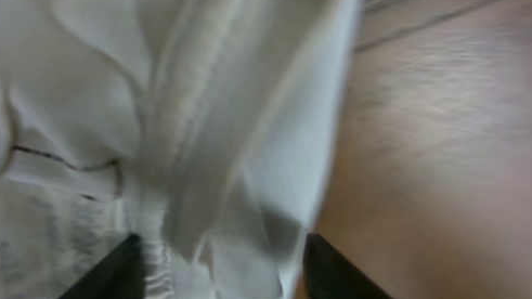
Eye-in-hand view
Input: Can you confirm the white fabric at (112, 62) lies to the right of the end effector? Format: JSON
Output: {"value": false}
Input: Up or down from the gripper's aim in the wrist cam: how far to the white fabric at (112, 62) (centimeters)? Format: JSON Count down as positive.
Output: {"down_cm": -4.6}
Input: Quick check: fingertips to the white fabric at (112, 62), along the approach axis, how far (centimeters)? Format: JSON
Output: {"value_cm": 2.6}
